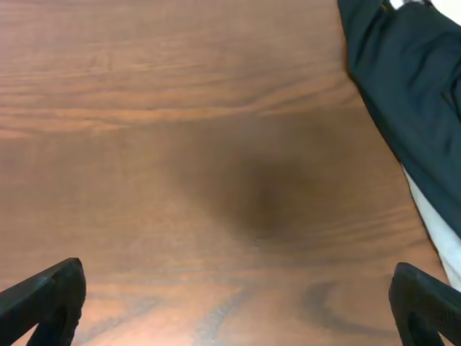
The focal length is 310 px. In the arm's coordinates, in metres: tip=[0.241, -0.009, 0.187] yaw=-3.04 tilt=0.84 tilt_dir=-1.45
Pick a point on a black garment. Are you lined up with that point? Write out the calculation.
Black garment: pixel (452, 81)
Going straight down, the gripper lands at: (242, 301)
Gap right in the picture ≈ 0.218 m
Gap up in the picture ≈ 0.211 m
Picture right, in the arm's axes = (cos(yaw), sin(yaw)) = (cos(-3.04), sin(-3.04)) = (-0.995, -0.101)
Picture up, in the arm's axes = (-sin(yaw), cos(yaw)) = (0.101, -0.995)
Move = gap right · picture right + gap up · picture up = 0.218 · (-0.995, -0.101) + 0.211 · (0.101, -0.995) = (-0.196, -0.232) m
New position = tip + move = (0.241, -0.009) + (-0.196, -0.232) = (0.045, -0.241) m
Distance to move = √((-0.196)² + (-0.232)²) = 0.304 m
Lined up (within 0.02 m)? 0.304 ≥ 0.02, so no
